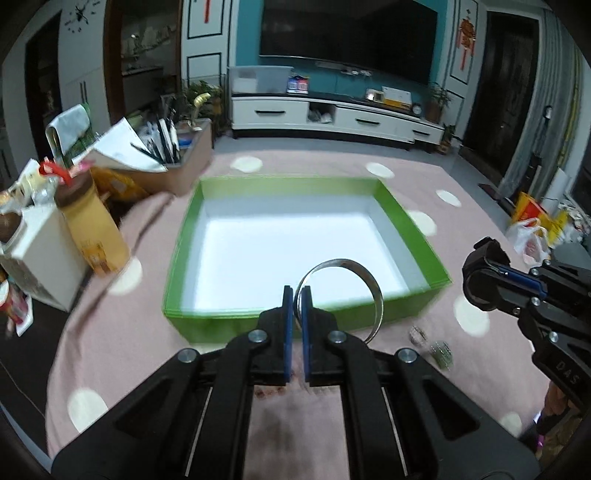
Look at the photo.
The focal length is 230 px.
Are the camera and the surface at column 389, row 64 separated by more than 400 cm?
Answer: nope
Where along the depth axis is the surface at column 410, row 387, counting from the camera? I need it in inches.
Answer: roughly 2 in
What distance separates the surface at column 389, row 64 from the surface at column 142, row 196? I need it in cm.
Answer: roughly 228 cm
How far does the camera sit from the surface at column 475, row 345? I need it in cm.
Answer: roughly 21 cm
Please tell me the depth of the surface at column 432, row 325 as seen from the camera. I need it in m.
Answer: roughly 0.24 m
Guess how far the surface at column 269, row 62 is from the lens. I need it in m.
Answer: roughly 1.57 m
